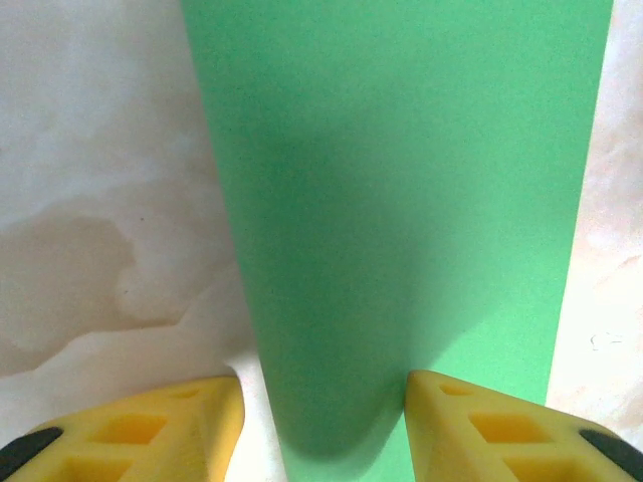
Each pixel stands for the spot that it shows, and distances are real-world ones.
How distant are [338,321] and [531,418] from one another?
0.04m

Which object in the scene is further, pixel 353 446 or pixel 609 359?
pixel 609 359

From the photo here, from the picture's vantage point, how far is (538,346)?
0.12m

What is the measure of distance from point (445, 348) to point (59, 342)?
90mm

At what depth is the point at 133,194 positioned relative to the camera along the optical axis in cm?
6.7

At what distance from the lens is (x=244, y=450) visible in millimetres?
98

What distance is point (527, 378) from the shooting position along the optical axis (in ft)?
0.41

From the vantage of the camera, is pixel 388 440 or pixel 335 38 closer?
pixel 335 38

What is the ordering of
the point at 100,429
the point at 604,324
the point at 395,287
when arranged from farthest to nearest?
the point at 604,324 → the point at 395,287 → the point at 100,429

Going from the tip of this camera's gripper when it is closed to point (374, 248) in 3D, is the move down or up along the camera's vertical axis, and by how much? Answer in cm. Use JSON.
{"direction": "up", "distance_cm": 3.3}

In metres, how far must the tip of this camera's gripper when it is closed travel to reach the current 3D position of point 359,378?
0.01

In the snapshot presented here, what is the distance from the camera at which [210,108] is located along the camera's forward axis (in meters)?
0.07

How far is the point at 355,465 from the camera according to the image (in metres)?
0.11

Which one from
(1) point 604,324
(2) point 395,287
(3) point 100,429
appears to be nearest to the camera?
(3) point 100,429

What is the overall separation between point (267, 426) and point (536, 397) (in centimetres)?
9.2

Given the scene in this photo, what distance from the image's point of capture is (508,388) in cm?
12.4

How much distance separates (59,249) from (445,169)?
7.6 centimetres

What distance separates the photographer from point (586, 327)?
125mm

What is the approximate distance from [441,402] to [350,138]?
0.174 ft

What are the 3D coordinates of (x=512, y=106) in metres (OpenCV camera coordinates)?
(0.043, -0.030, 0.085)

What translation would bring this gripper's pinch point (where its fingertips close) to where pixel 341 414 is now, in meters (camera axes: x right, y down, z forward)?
(0.006, 0.009, 0.006)

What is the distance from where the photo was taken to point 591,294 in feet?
0.39

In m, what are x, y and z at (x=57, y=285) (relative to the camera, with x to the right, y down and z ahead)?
(-0.045, 0.007, 0.069)

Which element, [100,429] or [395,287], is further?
[395,287]

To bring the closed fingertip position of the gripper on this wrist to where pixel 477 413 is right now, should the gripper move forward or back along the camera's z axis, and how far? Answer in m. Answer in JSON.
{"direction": "back", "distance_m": 0.022}

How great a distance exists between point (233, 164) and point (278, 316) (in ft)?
0.11

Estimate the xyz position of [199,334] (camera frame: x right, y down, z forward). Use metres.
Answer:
(-0.024, 0.019, 0.081)
